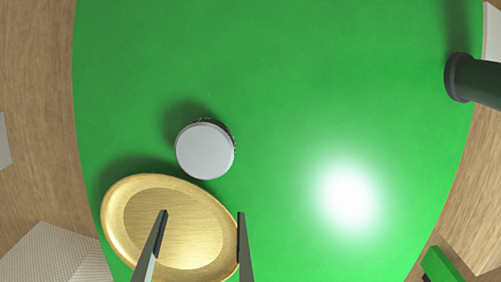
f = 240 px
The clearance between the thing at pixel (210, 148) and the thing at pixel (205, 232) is 14 mm.
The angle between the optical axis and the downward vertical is 18°.
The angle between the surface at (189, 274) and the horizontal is 20°.
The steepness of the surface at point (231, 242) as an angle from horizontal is 22°.
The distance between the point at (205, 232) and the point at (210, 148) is 176 mm.
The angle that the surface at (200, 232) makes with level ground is 0°.
